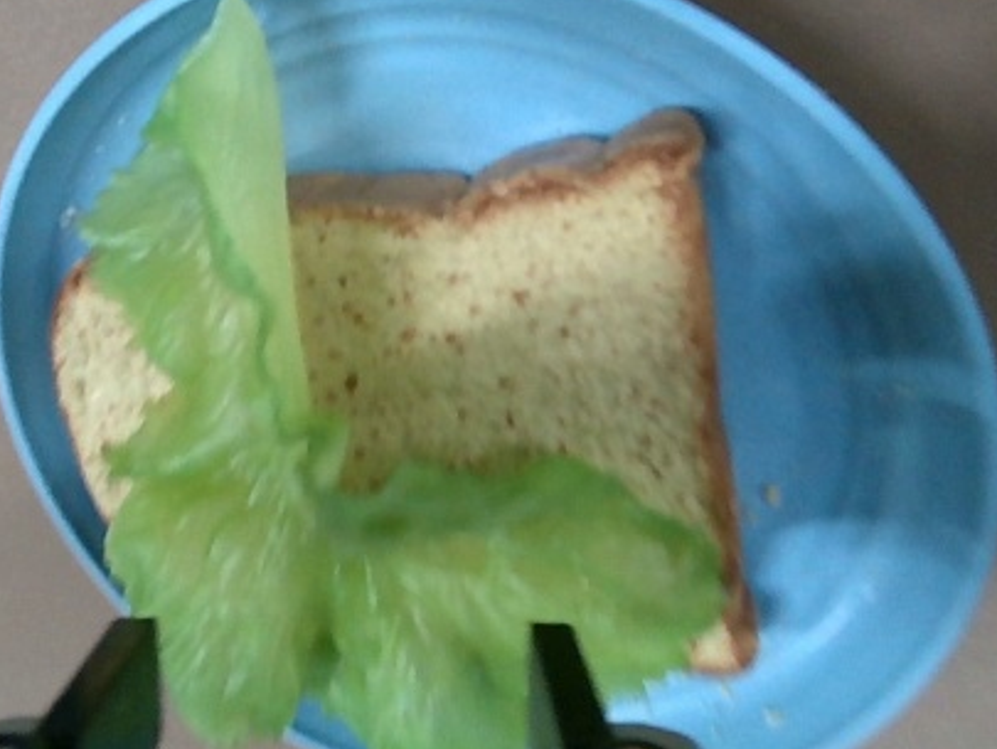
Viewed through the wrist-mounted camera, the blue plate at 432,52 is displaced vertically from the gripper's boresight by 10.5 cm up.
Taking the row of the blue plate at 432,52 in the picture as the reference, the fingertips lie below it.
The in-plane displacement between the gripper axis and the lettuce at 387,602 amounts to 0.7 cm to the right and 1.5 cm up.
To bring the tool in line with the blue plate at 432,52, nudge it right.
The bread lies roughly 6.6 cm from the fingertips.
